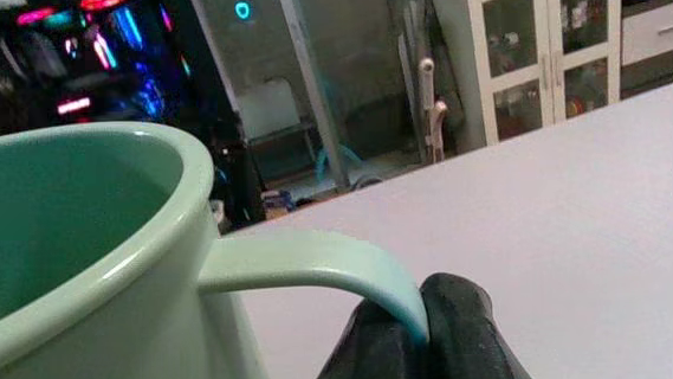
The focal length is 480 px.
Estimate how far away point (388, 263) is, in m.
0.081
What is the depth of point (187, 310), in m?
0.080
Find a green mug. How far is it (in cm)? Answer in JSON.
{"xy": [97, 329], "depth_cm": 6.5}
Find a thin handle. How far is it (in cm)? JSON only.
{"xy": [309, 270], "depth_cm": 7.7}
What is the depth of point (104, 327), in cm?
6.6
